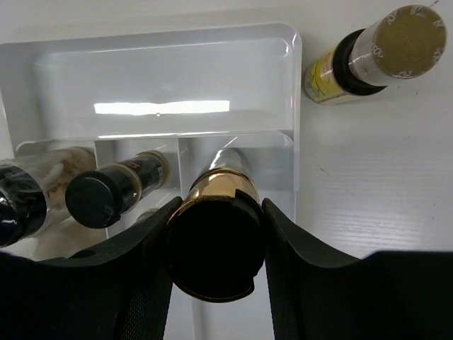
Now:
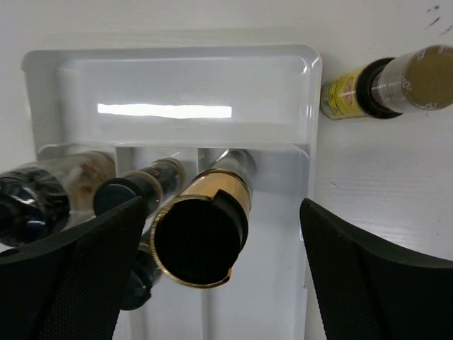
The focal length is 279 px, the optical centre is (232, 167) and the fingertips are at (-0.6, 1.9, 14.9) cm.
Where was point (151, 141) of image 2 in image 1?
[133, 134]
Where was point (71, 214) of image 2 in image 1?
[48, 211]
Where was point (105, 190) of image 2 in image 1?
[77, 184]
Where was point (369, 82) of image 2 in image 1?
[345, 57]
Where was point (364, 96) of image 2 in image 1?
[341, 72]
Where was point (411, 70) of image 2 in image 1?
[381, 35]
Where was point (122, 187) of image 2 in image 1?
[94, 180]
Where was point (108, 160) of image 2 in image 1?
[90, 155]
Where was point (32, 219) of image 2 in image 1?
[5, 218]
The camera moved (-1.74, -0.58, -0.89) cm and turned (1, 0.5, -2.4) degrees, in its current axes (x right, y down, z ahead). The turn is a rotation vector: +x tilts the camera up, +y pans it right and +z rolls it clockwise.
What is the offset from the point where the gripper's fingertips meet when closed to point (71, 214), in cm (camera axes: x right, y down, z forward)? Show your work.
In image 1: (48, 211)
Lens distortion: small
With the camera's turn undone = (48, 211) rotated by (-1, -0.5, 2.4) degrees = (42, 208)
Shift in x = 42 - 71 = -29 px
Pixels from centre = 42 - 232 = -190 px
Depth = (focal length × move right - pixels from centre × move ahead) / shift = (279 × (-1.74) - (-190) × (-0.89)) / (-29) = (-485.46 - 169.1) / (-29) = -654.56 / (-29) = 22.6 cm
Right of the camera ≈ -13.2 cm
Down from the camera ≈ 3.8 cm
Offset = (right, down, depth) - fingertips = (-13.2, 3.8, 22.6) - (-0.6, 1.9, 14.9) = (-12.6, 1.9, 7.7) cm
Between the fingers? no
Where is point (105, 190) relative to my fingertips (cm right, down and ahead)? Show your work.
In image 1: (77, 184)
Lens distortion: small
With the camera's turn undone = (77, 184) rotated by (-1, -0.5, 2.4) degrees = (73, 182)
Shift in x = 73 - 105 = -32 px
Pixels from centre = 73 - 232 = -159 px
Depth = (focal length × move right - pixels from centre × move ahead) / shift = (279 × (-1.74) - (-159) × (-0.89)) / (-32) = (-485.46 - 141.51) / (-32) = -626.97 / (-32) = 19.6 cm
Right of the camera = (x - centre x) × depth / focal length = (105 - 232) × 19.6 / 279 = -8.9 cm
Down from the camera = (y - centre y) × depth / focal length = (190 - 167) × 19.6 / 279 = 1.6 cm
Offset = (right, down, depth) - fingertips = (-8.9, 1.6, 19.6) - (-0.6, 1.9, 14.9) = (-8.3, -0.3, 4.7) cm
Between the fingers? no
